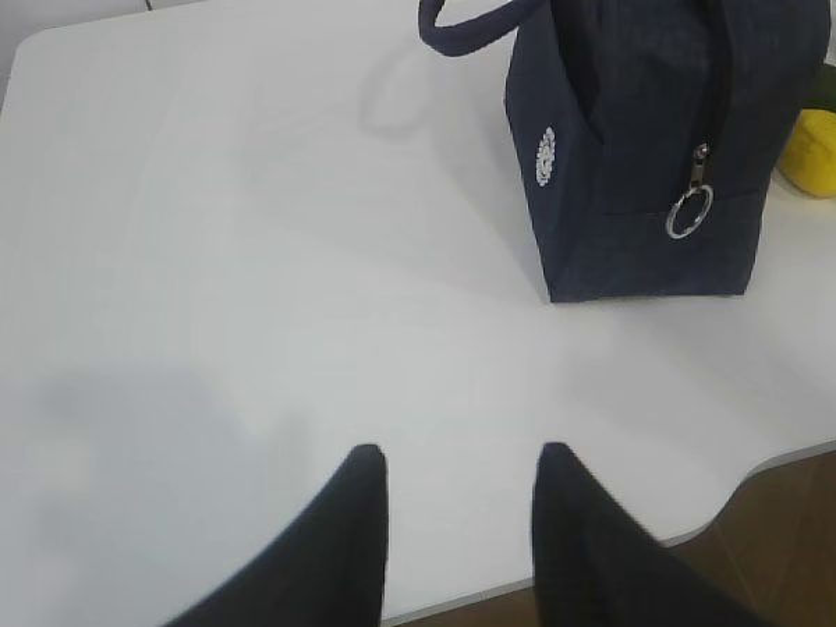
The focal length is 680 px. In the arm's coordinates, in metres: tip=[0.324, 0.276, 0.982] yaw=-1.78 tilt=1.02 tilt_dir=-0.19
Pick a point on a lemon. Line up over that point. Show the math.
Lemon: pixel (822, 152)
Going straight down, the gripper lands: below the picture
Offset right in the picture ≈ 0.235 m
Offset up in the picture ≈ 0.314 m
Picture right, in the arm's axes = (cos(yaw), sin(yaw)) = (cos(-1.78), sin(-1.78)) = (-0.208, -0.978)
Picture up, in the arm's axes = (-sin(yaw), cos(yaw)) = (0.978, -0.208)
Move = offset right × picture right + offset up × picture up = 0.235 × (-0.208, -0.978) + 0.314 × (0.978, -0.208) = (0.258, -0.295) m
New position = tip + move = (0.324, 0.276) + (0.258, -0.295) = (0.582, -0.019) m
Length of the move = √(0.258² + (-0.295)²) = 0.392 m
Already lined up (within 0.02 m)? 0.392 ≥ 0.02, so no
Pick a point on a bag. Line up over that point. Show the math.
Bag: pixel (655, 140)
Going straight down, the gripper lands: below the picture
Offset right in the picture ≈ 0.090 m
Offset up in the picture ≈ 0.212 m
Picture right, in the arm's axes = (cos(yaw), sin(yaw)) = (cos(-1.78), sin(-1.78)) = (-0.208, -0.978)
Picture up, in the arm's axes = (-sin(yaw), cos(yaw)) = (0.978, -0.208)
Move = offset right × picture right + offset up × picture up = 0.090 × (-0.208, -0.978) + 0.212 × (0.978, -0.208) = (0.189, -0.132) m
New position = tip + move = (0.324, 0.276) + (0.189, -0.132) = (0.513, 0.144) m
Length of the move = √(0.189² + (-0.132)²) = 0.231 m
Already lined up (within 0.02 m)? 0.231 ≥ 0.02, so no
